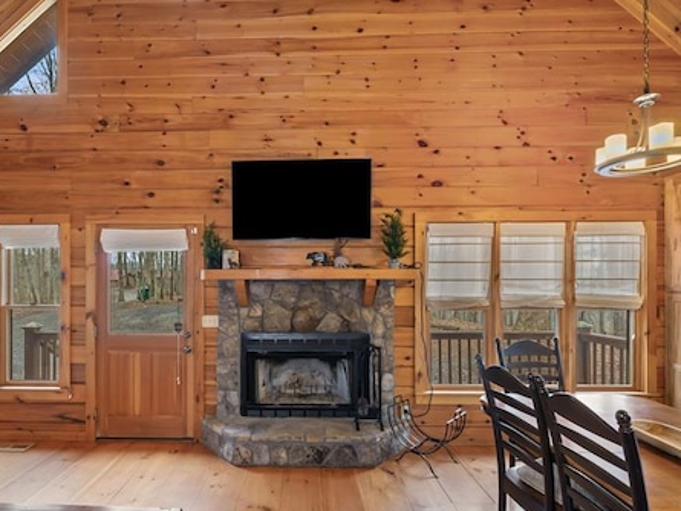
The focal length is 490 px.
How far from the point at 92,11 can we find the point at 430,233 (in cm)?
391

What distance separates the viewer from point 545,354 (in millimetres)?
3610

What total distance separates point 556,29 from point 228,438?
474cm

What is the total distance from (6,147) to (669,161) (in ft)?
17.5

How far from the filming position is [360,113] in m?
4.65

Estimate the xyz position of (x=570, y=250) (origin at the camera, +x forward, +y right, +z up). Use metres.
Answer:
(4.81, 2.13, 0.06)

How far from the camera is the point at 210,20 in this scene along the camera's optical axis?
181 inches

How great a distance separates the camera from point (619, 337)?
502cm

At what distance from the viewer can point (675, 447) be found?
220cm

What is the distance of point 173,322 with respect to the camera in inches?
183

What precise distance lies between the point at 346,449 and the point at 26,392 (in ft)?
10.1

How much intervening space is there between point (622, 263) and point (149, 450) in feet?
15.3

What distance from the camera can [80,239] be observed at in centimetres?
459

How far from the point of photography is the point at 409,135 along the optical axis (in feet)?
15.3

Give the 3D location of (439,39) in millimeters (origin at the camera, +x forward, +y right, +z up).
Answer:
(4688, 933, 2059)

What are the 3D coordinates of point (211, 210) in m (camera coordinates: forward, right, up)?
(4.60, -1.23, 0.43)

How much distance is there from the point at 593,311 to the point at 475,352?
117cm

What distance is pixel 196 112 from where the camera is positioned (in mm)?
4596
